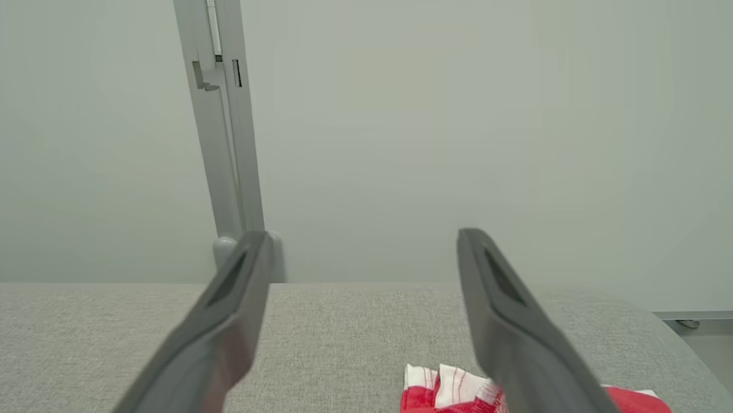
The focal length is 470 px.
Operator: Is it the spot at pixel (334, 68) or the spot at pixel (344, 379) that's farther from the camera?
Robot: The spot at pixel (334, 68).
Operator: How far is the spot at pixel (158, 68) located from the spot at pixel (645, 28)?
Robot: 56.3 cm.
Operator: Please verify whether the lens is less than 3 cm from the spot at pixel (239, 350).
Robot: No.
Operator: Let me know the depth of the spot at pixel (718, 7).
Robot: 53.4 cm.
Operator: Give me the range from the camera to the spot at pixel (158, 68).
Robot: 53.2 cm.
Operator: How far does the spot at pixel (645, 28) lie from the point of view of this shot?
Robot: 53.9 cm.
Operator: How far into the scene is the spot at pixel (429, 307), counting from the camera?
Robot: 37.6 cm.
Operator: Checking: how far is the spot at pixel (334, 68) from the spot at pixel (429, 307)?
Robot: 31.1 cm.
